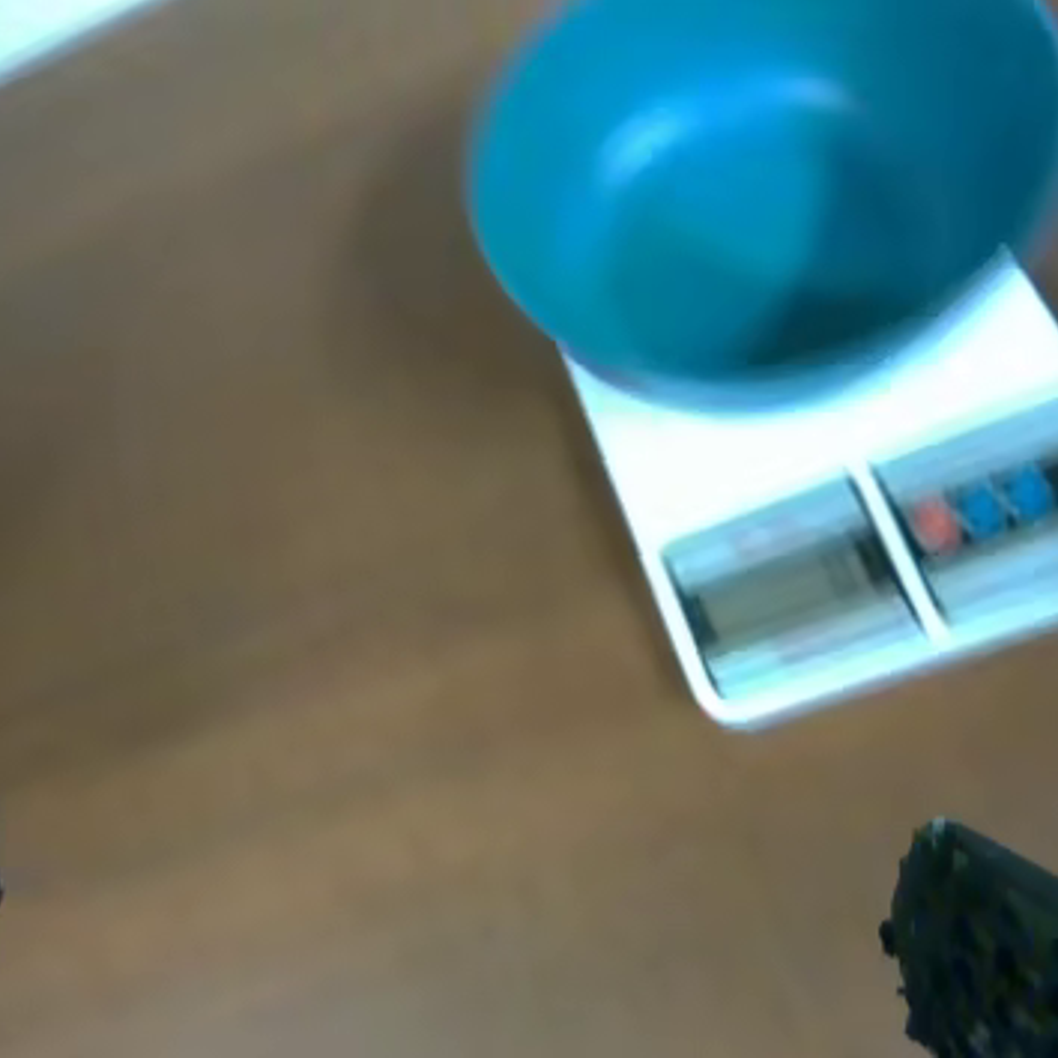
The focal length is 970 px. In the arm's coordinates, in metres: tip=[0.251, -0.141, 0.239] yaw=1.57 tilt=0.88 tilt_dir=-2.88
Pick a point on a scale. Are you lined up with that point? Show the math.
Scale: at (910, 551)
Spot straight below the gripper: (688, 901)
Offset right in the image: about 0.081 m
Offset up in the image: about 0.104 m
Image right, in the arm's axes = (cos(yaw), sin(yaw)) = (cos(1.57), sin(1.57)) = (0.001, 1.000)
Image up, in the arm's axes = (-sin(yaw), cos(yaw)) = (-1.000, 0.001)
Move = offset right * image right + offset up * image up = 0.081 * (0.001, 1.000) + 0.104 * (-1.000, 0.001) = (-0.104, 0.081) m
New position = tip + move = (0.251, -0.141) + (-0.104, 0.081) = (0.147, -0.060) m
Distance to move = sqrt((-0.104)^2 + 0.081^2) = 0.132 m
Lined up (within 0.02 m)? 0.132 >= 0.02, so no
